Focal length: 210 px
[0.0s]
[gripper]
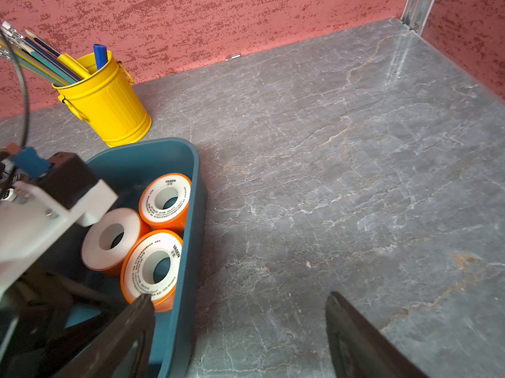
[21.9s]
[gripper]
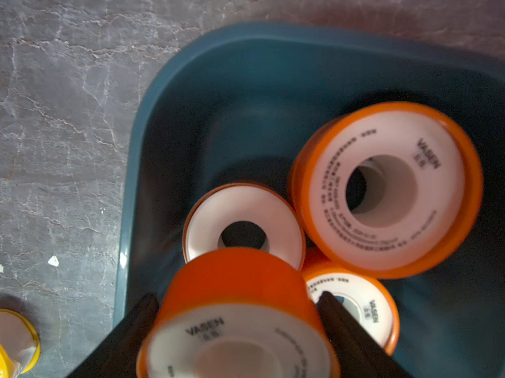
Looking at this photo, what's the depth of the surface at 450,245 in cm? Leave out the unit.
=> 9.7
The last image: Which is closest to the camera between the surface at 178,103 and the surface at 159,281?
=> surface at 178,103
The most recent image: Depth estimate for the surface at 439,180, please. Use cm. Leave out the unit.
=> 9.8
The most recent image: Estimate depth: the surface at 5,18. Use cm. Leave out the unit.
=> 13.1
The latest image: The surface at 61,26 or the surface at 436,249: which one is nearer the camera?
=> surface at 436,249
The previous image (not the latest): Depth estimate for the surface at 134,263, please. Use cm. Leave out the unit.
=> 21.0
